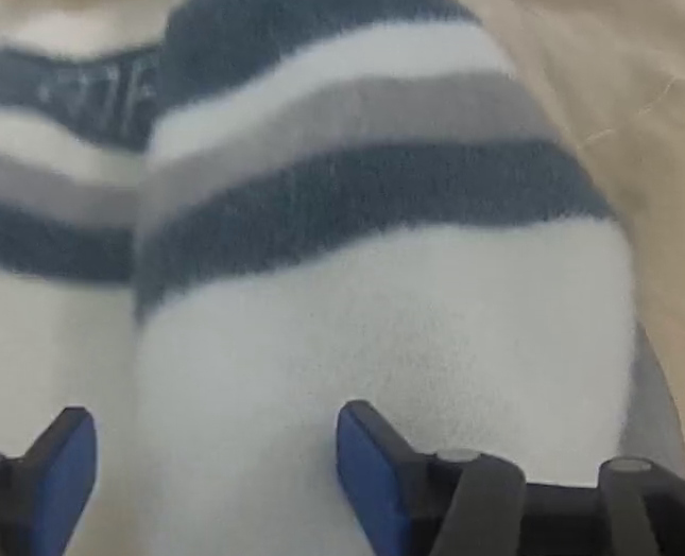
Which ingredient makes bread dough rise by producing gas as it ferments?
Yeast

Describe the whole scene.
Two pieces of white, knitted-looking fabric with dark blue-grey and grey stripes lie side by side on a beige surface. The black fingers of a gripper, with blue inner pads, reach in from the bottom of the view.

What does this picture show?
It shows a close-up of soft white fabric items with dark blue-grey and grey stripes, seen past the dark jaws of a gripper.

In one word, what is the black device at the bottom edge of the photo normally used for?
Gripping

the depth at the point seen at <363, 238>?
0.196 metres.

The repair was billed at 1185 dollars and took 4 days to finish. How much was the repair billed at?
1185 dollars

